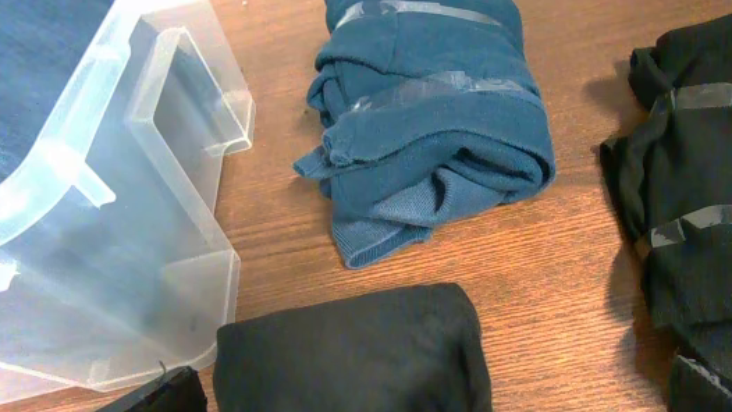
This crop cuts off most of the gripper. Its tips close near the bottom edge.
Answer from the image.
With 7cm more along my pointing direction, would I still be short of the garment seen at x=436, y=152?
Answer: yep
